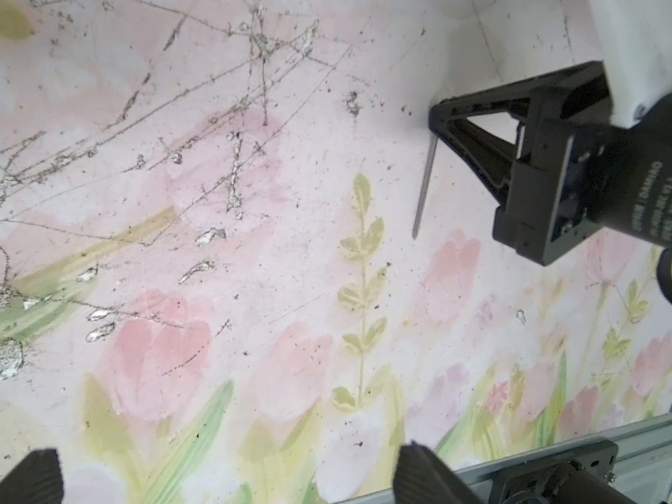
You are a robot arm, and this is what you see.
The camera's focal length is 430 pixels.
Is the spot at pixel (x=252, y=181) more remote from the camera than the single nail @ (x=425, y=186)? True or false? False
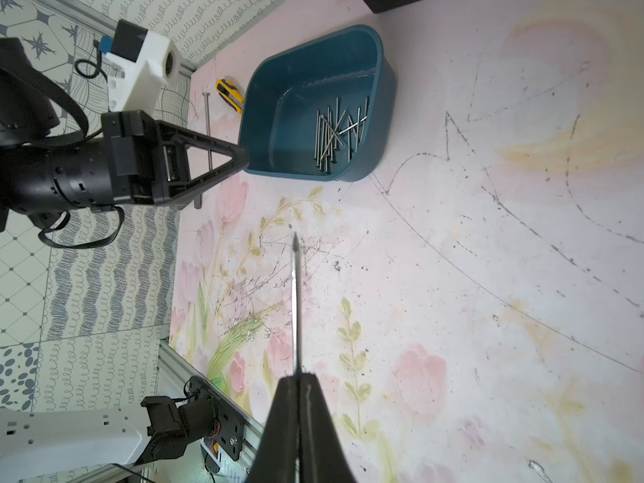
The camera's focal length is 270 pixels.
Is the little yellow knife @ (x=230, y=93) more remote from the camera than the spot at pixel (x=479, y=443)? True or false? True
